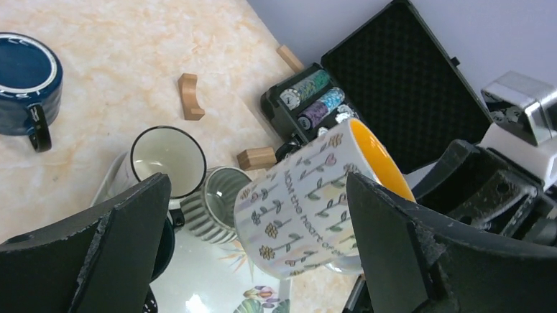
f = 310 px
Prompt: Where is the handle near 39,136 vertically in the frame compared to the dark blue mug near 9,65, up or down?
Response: Down.

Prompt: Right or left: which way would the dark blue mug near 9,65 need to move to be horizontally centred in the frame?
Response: Right.

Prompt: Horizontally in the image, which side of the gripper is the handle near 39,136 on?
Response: Left.

